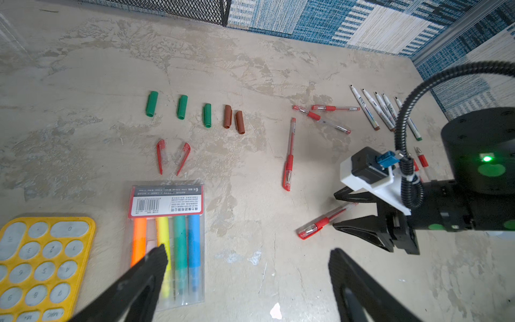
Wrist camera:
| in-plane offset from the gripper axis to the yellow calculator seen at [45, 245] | 22 cm to the left, then 8 cm down |
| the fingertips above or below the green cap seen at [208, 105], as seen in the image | below |
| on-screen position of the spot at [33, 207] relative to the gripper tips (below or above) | above |
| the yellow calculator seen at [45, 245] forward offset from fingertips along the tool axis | 7 cm |
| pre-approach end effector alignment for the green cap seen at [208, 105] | 7 cm to the left, then 2 cm up |
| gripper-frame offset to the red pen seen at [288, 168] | 7 cm to the right, then 8 cm down, then 22 cm forward |
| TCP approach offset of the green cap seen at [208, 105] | 27 cm |
